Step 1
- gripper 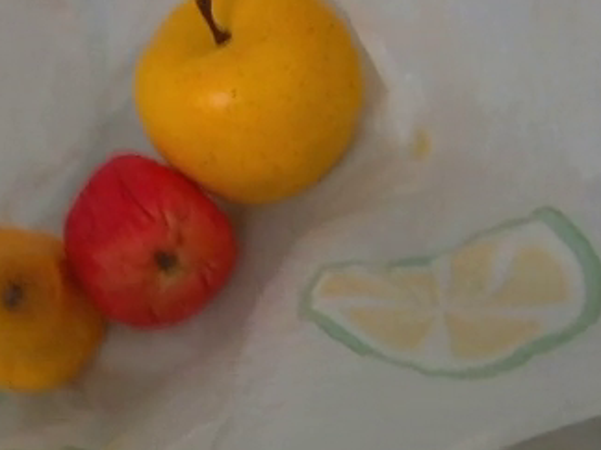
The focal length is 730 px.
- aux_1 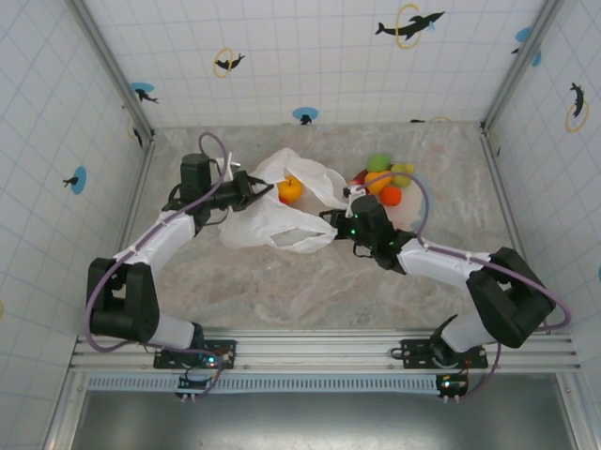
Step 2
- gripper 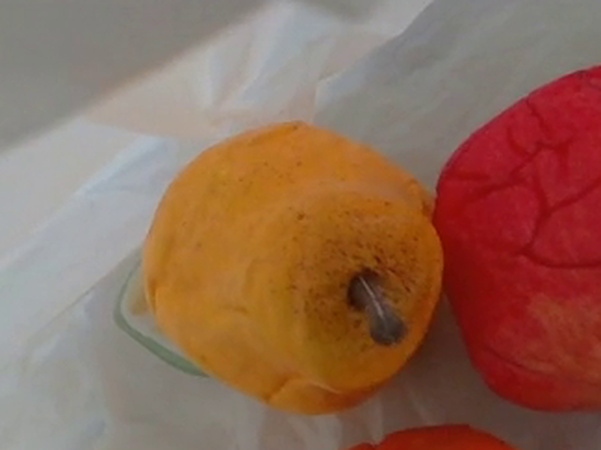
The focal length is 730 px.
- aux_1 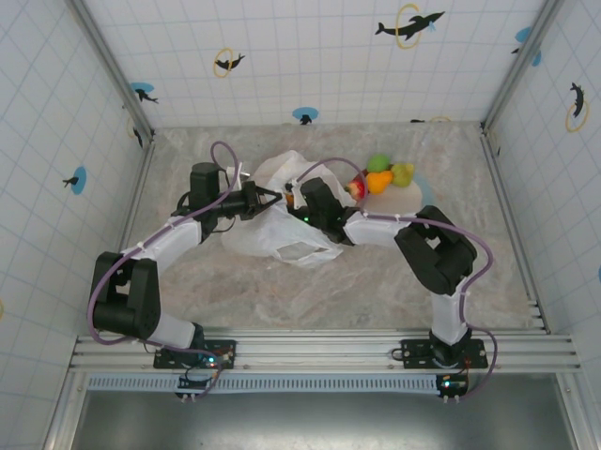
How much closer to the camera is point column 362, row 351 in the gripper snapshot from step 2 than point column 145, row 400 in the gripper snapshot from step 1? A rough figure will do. 13 cm
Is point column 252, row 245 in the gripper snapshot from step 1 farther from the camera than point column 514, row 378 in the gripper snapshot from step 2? yes
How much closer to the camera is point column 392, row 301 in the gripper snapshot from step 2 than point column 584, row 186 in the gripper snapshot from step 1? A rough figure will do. 9 cm
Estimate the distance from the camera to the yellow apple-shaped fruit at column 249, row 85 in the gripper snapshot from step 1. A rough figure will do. 24 cm
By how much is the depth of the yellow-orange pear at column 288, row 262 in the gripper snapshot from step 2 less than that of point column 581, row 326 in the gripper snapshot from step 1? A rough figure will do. 7 cm
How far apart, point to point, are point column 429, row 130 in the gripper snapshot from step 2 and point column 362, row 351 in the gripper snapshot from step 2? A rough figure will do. 10 cm
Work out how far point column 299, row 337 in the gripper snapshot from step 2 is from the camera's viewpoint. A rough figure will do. 13 cm
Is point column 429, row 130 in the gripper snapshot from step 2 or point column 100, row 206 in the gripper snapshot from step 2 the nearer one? point column 429, row 130 in the gripper snapshot from step 2
